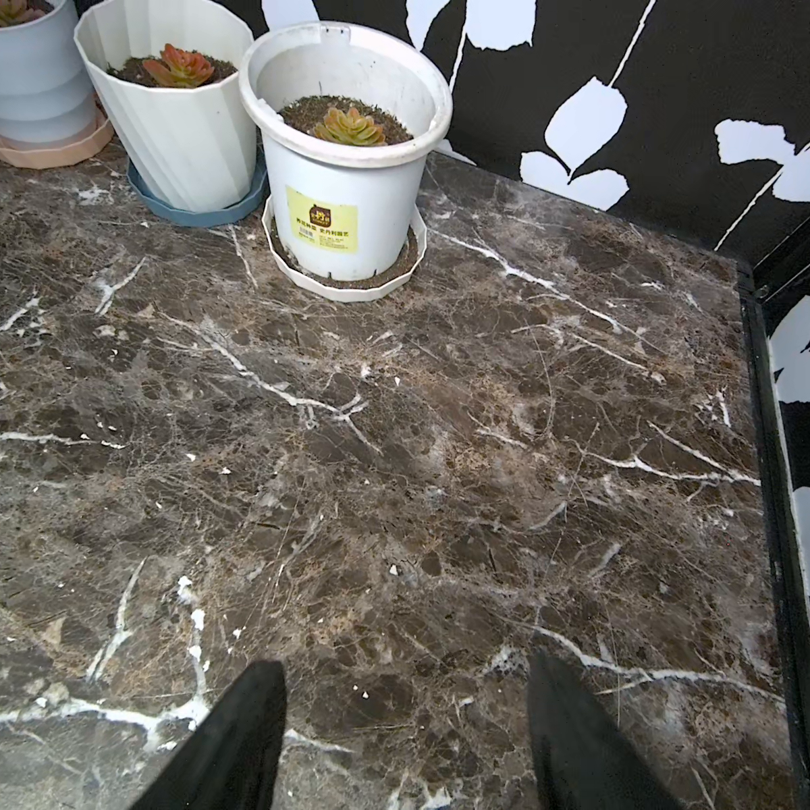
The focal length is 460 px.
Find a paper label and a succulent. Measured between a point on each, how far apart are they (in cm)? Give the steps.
Paper label: pixel (323, 223), depth ≈ 39.2 cm
Succulent: pixel (350, 127), depth ≈ 38.0 cm
Difference in the image plane ≈ 7.4 cm
Depth difference = 39.2 − 38.0 = 1.2 cm
Straight-line distance = √(difference in the image plane² + depth difference²) = √(7.4² + 1.2²) = 7.5 cm
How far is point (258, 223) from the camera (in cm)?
47.3
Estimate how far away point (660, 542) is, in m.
0.393
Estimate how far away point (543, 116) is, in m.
0.542
